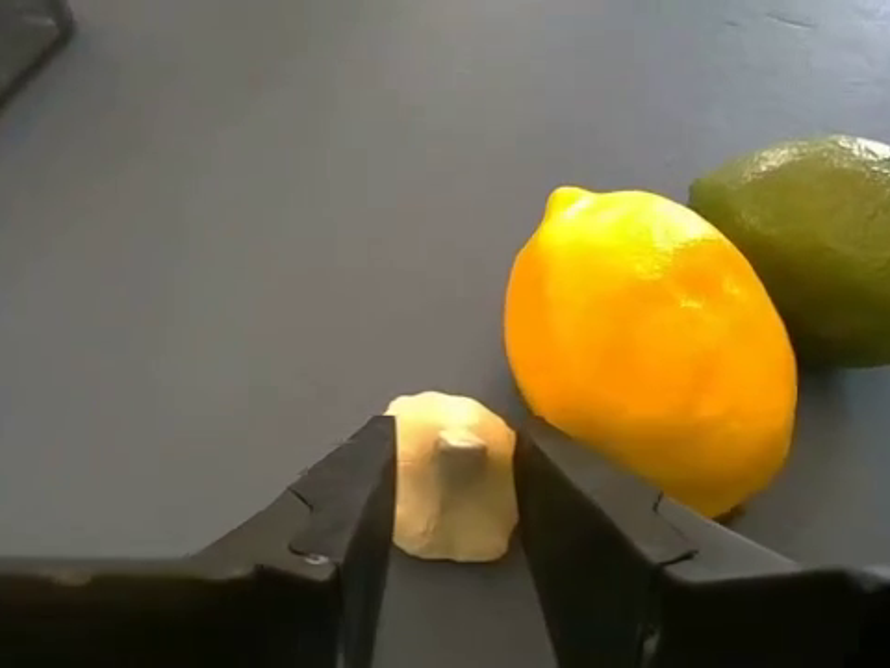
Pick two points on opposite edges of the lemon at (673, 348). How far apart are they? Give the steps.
True size ≈ 5.7 cm
Edge pixels: (517, 255), (792, 420)
Size in pixels = √((792 − 517)² + (420 − 255)²) = 321 px
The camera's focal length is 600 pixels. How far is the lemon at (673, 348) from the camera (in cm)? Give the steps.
Distance = focal length × true size / size in pixels = 600 × 5.7 / 321 = 10.7 cm
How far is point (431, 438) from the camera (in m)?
0.11
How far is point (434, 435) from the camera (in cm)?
11.2
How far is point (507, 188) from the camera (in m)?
0.18
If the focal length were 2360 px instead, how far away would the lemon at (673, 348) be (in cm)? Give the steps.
Distance = focal length × true size / size in pixels = 2360 × 5.7 / 321 = 41.9 cm
